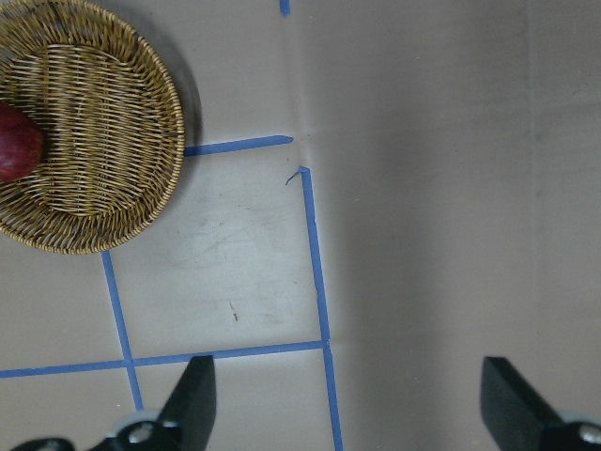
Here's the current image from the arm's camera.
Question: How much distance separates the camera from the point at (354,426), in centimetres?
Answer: 53.7 cm.

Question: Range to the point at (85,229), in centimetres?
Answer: 47.8 cm.

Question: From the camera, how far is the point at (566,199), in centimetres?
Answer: 46.6 cm.

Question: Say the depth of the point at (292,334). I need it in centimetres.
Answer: 51.4 cm.

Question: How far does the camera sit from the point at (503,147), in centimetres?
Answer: 45.5 cm.

